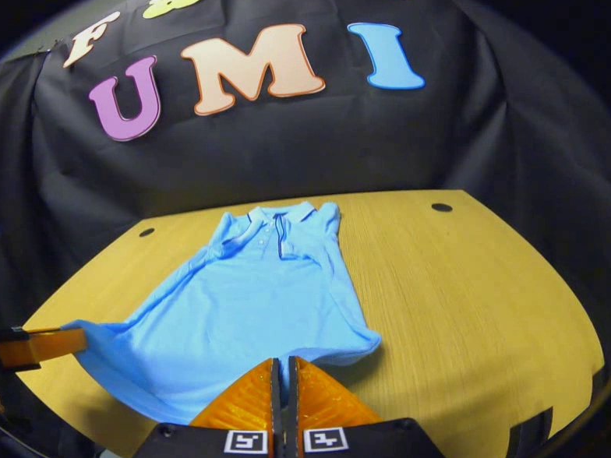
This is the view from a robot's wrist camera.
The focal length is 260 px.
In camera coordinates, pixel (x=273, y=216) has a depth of 24.4 inches.
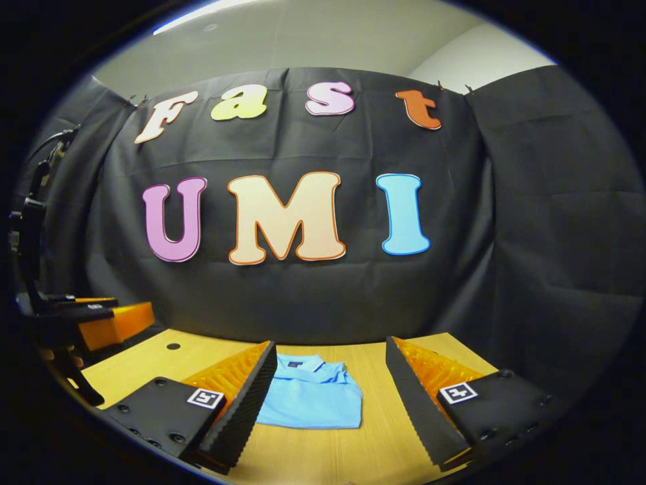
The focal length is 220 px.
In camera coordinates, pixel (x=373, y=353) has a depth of 22.2 inches.
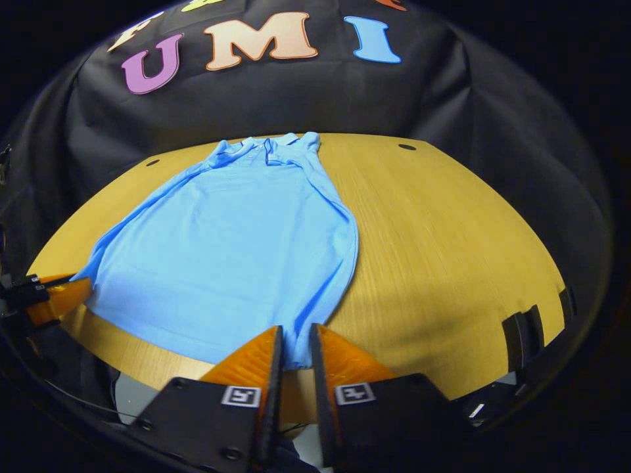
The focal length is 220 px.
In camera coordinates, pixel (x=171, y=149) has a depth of 23.5 inches.
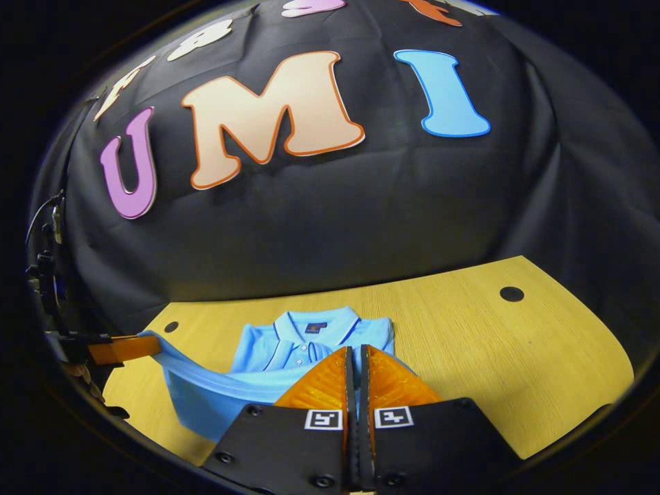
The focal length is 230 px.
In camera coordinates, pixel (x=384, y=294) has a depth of 17.8 inches.
